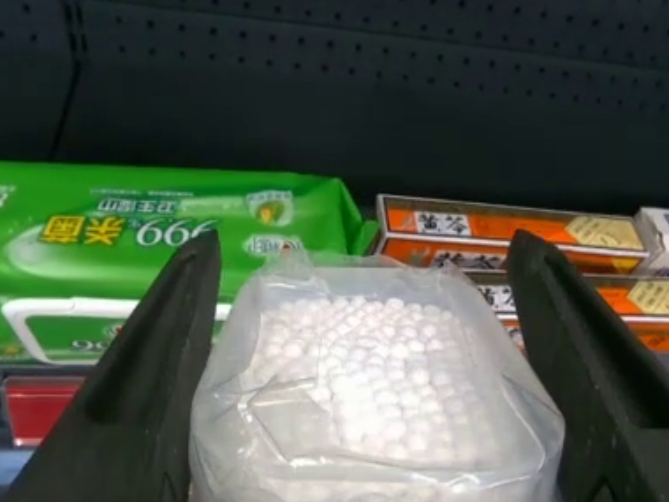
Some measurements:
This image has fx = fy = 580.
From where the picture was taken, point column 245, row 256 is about 10.3 in away.
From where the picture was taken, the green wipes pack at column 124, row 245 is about 10.0 in away.
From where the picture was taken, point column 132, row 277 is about 9.8 in away.
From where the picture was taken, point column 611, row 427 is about 3.3 in away.
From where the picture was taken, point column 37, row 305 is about 9.8 in away.
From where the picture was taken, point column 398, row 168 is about 18.8 in away.
